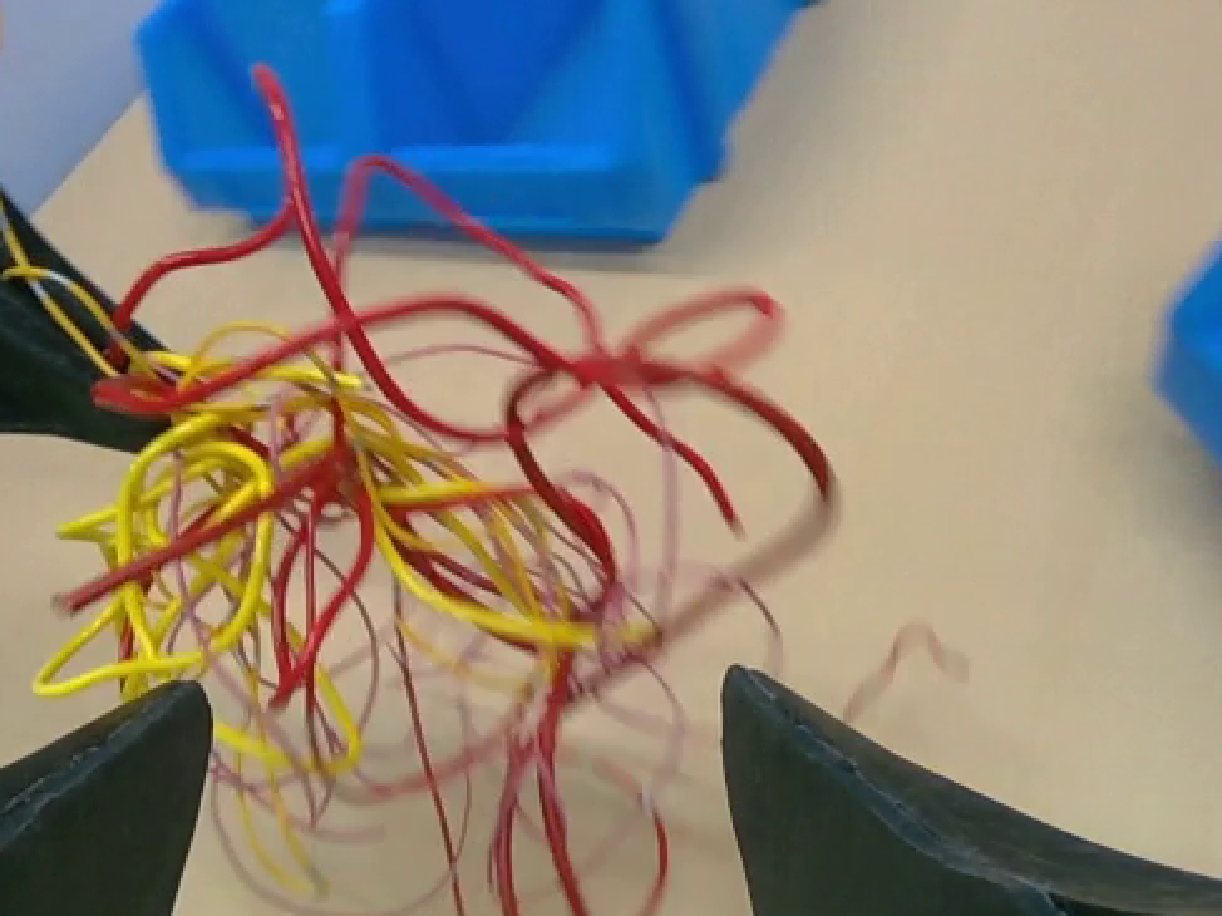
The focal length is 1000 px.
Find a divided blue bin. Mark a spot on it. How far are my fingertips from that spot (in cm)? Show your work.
Where the fingertips would meet: pixel (462, 697), depth ≈ 14.9 cm
Divided blue bin: pixel (568, 96), depth ≈ 52.9 cm
Forward = object depth − fingertip depth = 52.9 − 14.9 = 38.0 cm
Right of the fingertips ≈ 4.3 cm
Down from the fingertips ≈ -27.3 cm
Distance = √(forward² + right² + down²) = √(38.0² + 4.3² + (-27.3)²) = 47.0 cm
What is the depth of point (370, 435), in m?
0.183
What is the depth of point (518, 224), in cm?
45.0
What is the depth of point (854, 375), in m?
0.364
